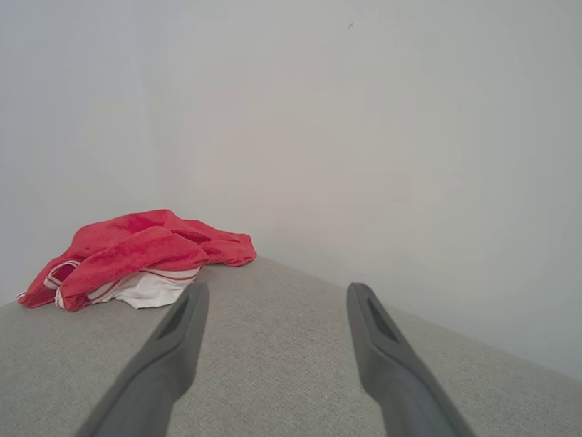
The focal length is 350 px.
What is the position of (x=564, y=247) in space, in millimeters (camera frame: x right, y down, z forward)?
(340, 36, 442)

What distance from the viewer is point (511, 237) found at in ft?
1.560

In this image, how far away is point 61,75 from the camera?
2.576 ft

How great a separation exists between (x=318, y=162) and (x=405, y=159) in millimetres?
155

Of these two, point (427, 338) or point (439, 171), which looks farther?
point (439, 171)

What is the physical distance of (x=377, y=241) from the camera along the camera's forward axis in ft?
1.976

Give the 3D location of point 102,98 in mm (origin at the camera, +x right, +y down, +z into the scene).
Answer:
(-456, -289, 860)

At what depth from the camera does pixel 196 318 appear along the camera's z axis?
90mm

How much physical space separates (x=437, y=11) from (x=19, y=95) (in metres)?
0.798

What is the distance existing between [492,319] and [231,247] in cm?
40.4

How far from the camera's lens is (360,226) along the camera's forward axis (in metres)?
0.615

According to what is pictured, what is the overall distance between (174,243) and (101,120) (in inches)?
23.82

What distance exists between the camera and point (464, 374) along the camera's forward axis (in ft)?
0.971

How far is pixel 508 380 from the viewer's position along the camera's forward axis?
28.9 centimetres

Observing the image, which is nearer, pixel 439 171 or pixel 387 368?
pixel 387 368

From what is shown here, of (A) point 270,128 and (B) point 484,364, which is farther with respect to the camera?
(A) point 270,128

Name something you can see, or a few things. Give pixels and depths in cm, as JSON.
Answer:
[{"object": "garment", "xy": [139, 249], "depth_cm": 41.5}]

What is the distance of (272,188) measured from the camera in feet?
2.373
